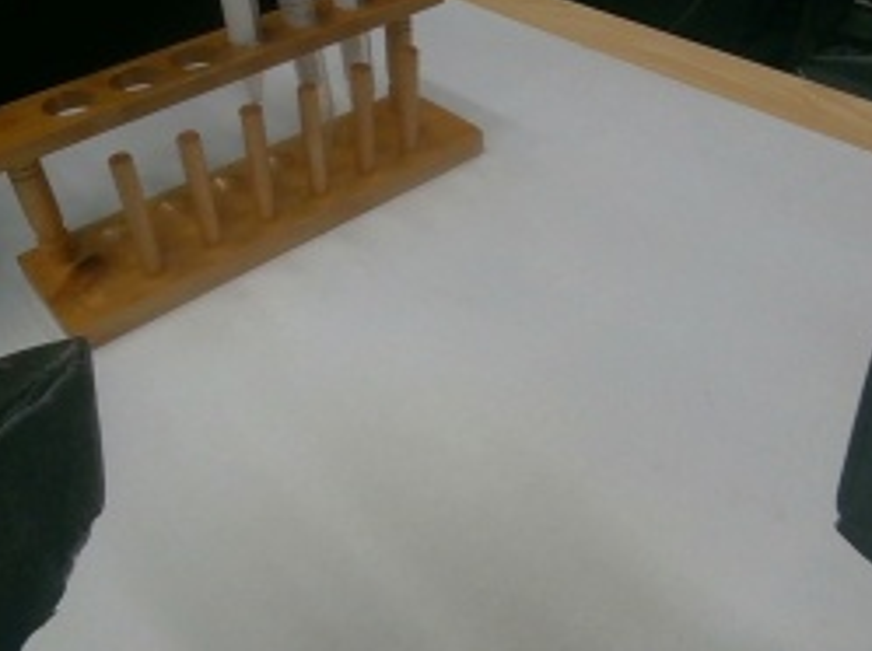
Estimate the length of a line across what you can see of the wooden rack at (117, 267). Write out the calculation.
Physical size ≈ 20.2 cm
Opposite edges: (35, 230), (419, 86)
Size in the image = √((419 − 35)² + (230 − 86)²) = 410 px
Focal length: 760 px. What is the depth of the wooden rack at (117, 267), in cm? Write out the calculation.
Depth = focal length × physical size / size in the image = 760 × 20.2 / 410 = 37.4 cm
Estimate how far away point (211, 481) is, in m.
0.28
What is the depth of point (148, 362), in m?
0.32
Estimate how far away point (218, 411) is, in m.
0.30
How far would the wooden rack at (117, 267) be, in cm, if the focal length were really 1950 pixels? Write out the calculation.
Depth = focal length × physical size / size in the image = 1950 × 20.2 / 410 = 96.1 cm
